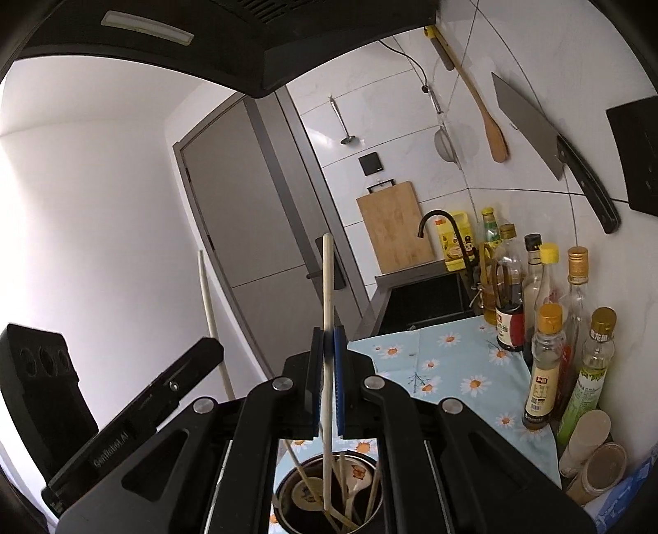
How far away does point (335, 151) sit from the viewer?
41.78 inches

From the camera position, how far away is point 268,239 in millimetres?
1363

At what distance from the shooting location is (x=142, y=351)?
1.03 metres

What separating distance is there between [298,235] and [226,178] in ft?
1.87

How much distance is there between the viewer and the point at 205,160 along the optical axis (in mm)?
1340

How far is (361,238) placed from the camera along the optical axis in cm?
115.9

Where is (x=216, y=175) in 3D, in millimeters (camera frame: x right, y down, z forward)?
(-668, -591, 1352)

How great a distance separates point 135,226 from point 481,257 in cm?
161.3

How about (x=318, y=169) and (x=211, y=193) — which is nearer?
(x=318, y=169)

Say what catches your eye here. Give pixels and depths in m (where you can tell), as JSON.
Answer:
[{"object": "cleaver", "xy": [546, 143]}, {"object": "floral blue cloth", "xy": [444, 369], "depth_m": 0.469}, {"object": "white ceramic spoon", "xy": [353, 476], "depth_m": 0.195}, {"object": "cutting board", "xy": [395, 226], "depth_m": 1.062}]

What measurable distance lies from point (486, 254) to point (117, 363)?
5.087 ft

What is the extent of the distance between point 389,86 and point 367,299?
3.393ft

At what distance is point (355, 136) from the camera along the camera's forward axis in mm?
1003

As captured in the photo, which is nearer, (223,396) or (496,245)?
(496,245)

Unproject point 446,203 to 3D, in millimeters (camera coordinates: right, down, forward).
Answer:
(516, -298, 964)

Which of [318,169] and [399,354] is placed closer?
[399,354]

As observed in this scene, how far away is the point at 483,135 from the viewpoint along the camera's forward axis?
457 millimetres

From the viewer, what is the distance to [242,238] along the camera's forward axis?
142.4 centimetres
